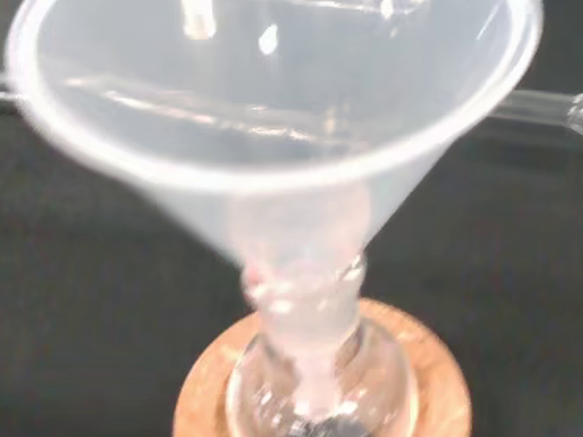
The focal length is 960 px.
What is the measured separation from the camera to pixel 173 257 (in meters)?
0.34

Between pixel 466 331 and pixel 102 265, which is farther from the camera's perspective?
pixel 102 265

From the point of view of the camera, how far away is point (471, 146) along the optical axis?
0.37m

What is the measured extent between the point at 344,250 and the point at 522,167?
18.2cm

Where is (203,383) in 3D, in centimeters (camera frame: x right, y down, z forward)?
(-2.4, 4.5, 26.4)

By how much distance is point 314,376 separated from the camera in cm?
23.0

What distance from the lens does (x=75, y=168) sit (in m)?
0.37

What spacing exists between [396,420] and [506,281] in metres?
0.10

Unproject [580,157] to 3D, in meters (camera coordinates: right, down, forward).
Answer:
(0.110, -0.023, 0.361)

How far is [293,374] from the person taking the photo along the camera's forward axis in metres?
0.23

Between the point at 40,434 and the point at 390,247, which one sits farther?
the point at 390,247

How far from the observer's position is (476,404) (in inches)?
11.41

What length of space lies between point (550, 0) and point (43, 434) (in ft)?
0.94

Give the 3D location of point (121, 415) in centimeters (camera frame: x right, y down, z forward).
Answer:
(-5.1, 5.9, 29.6)

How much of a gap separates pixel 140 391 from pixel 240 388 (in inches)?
2.44

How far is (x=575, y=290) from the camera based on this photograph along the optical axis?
12.48 inches

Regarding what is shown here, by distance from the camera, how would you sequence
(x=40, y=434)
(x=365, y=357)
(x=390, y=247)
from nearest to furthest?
(x=365, y=357)
(x=40, y=434)
(x=390, y=247)

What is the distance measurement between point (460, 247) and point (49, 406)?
14.3 centimetres

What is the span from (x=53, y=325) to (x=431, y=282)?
125mm

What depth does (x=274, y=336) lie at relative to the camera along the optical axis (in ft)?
0.74

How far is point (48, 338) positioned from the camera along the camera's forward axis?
0.32 metres

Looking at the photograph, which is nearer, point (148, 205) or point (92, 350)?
point (92, 350)

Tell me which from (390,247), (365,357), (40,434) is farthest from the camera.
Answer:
(390,247)
